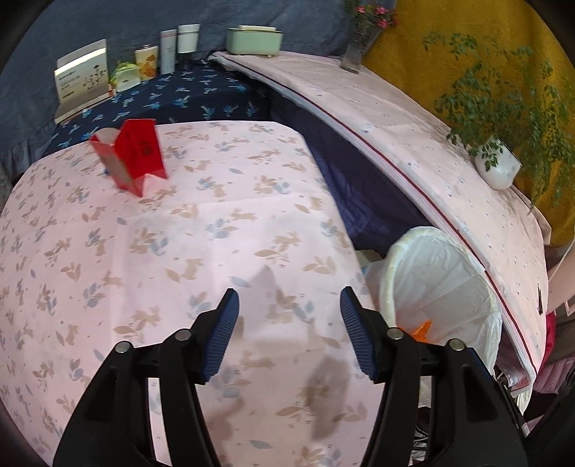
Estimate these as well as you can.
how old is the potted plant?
Can't tell from the photo.
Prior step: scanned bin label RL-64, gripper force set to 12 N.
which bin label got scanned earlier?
RL-64
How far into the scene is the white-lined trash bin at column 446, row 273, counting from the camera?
About 12.4 inches.
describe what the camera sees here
Two black gripper fingers over a table with a floral cloth, with a red object at the far left, a white-lined bin to the right and a potted plant beyond it.
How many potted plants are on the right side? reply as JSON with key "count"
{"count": 1}
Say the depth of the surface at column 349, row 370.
About 6.7 inches.
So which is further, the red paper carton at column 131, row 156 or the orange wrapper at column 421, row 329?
The orange wrapper.
